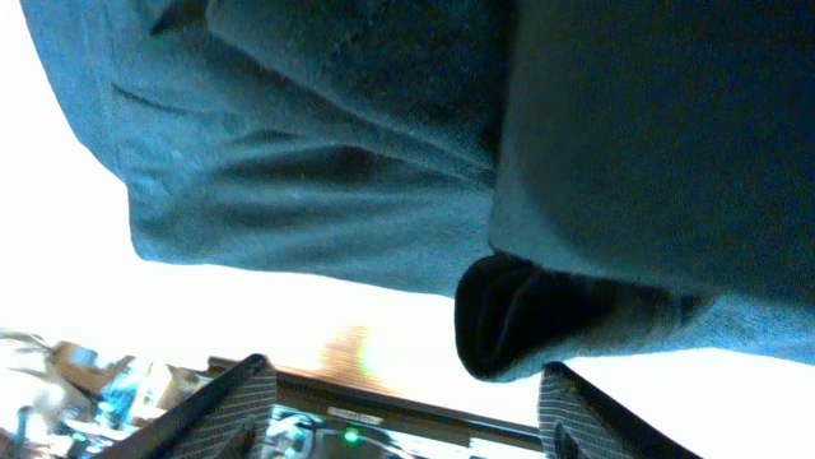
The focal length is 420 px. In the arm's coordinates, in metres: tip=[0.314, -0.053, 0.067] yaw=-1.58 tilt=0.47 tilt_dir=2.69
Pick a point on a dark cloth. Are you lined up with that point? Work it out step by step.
Dark cloth: pixel (259, 189)
Spot straight below the gripper: (447, 188)
Offset right in the image ≈ -0.073 m
Offset up in the image ≈ -0.018 m
Image right, in the arm's axes = (cos(yaw), sin(yaw)) = (cos(-1.58), sin(-1.58)) = (-0.009, -1.000)
Image up, in the arm's axes = (-sin(yaw), cos(yaw)) = (1.000, -0.009)
Move = offset right × image right + offset up × image up = -0.073 × (-0.009, -1.000) + (-0.018) × (1.000, -0.009) = (-0.017, 0.073) m
Target = tip + move = (0.314, -0.053) + (-0.017, 0.073) = (0.297, 0.020) m
Length of the move = √((-0.017)² + 0.073²) = 0.075 m
Lined up (within 0.02 m)? 0.075 ≥ 0.02, so no
